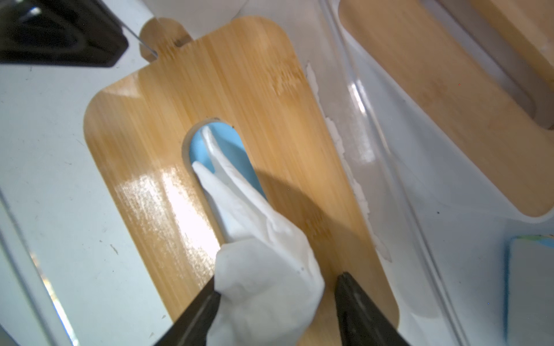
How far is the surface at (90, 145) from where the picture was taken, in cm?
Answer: Around 9.7 cm
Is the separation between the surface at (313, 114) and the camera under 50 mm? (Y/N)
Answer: N
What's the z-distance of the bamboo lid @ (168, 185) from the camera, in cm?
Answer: Around 9.5 cm
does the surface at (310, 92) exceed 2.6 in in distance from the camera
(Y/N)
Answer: Y
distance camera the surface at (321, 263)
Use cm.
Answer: Around 9.6 cm
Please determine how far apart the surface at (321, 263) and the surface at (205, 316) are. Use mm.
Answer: Around 54 mm
